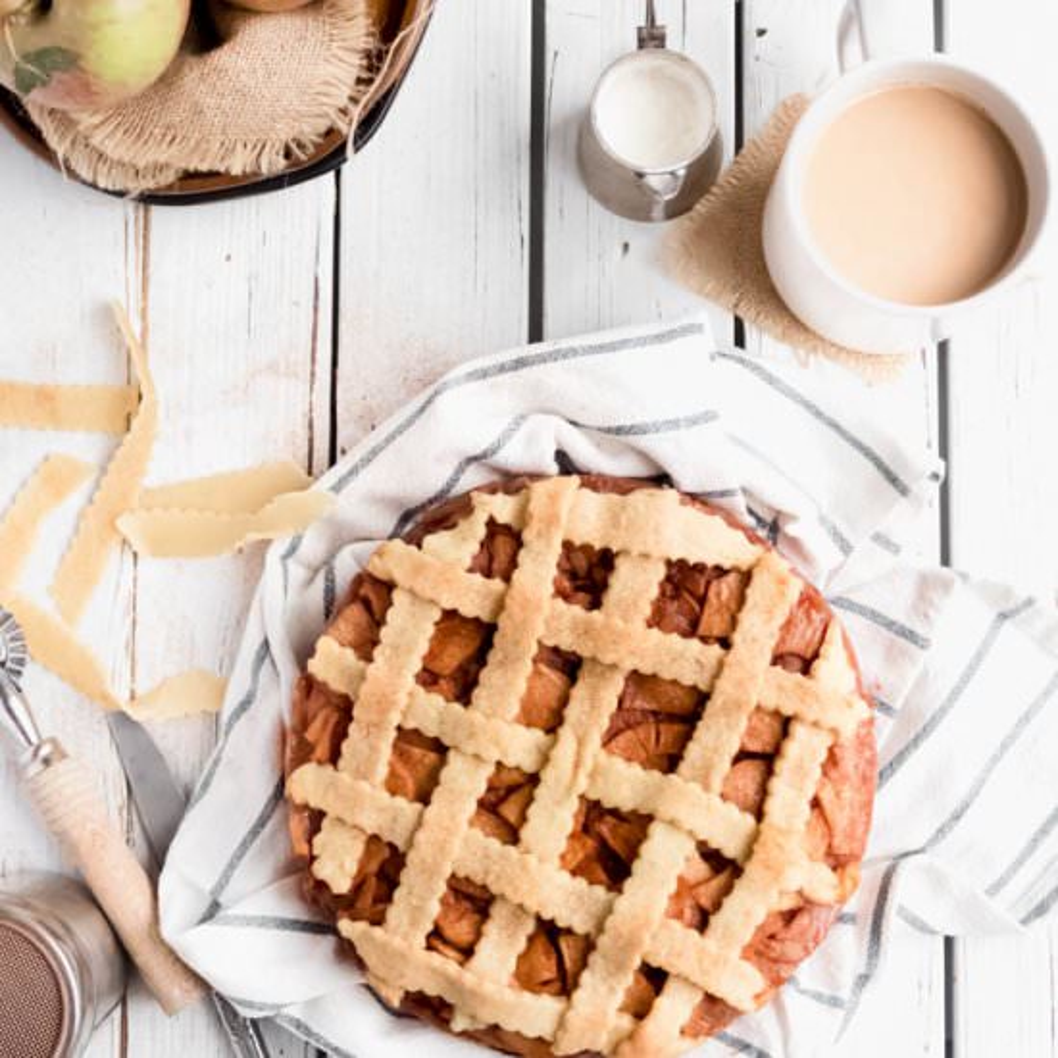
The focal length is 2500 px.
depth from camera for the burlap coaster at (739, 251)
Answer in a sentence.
It's roughly 942 mm from the lens.
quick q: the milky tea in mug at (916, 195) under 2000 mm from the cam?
Yep
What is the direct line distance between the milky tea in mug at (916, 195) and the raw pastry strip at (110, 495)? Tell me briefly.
About 319 mm.
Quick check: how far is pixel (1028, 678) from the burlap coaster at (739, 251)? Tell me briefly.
Straight line: 192 mm.
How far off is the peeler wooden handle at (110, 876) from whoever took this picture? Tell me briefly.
Looks like 913 mm.
